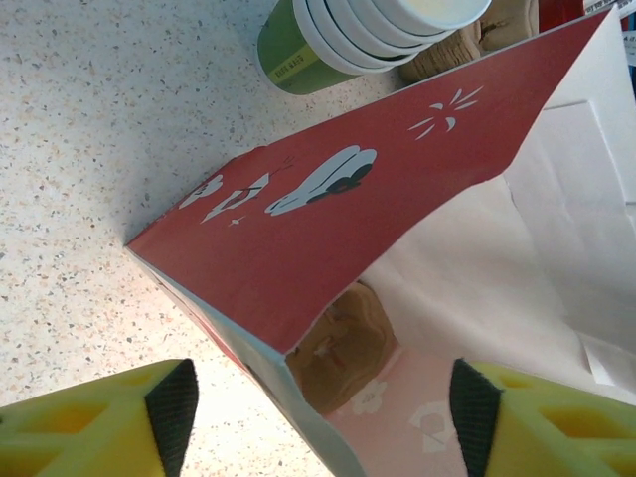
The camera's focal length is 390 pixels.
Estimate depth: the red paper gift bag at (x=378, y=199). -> 3.4 in
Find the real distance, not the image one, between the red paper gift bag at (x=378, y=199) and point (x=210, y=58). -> 10.7 in
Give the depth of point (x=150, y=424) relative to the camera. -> 2.8 in
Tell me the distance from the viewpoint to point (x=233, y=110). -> 12.3 in
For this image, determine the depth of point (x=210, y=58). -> 11.9 in
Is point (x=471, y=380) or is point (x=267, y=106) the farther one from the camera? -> point (x=267, y=106)
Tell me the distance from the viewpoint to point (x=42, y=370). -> 10.0 in
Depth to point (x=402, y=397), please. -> 11.8 in
